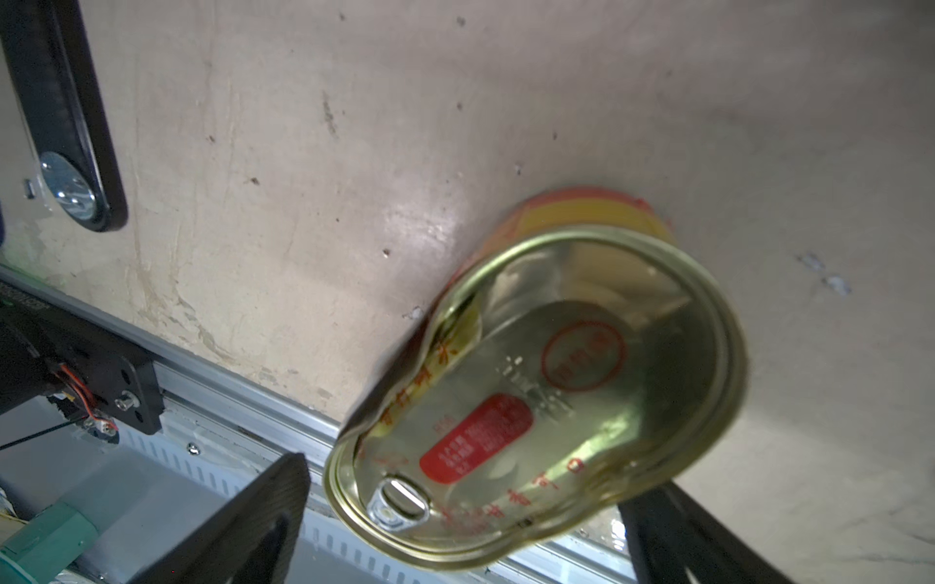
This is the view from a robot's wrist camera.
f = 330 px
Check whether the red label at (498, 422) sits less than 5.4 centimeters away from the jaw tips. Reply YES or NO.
YES.
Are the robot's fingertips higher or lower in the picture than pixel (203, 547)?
Higher.
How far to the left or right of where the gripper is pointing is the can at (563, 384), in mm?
23 right
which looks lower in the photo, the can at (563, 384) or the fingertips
The fingertips.
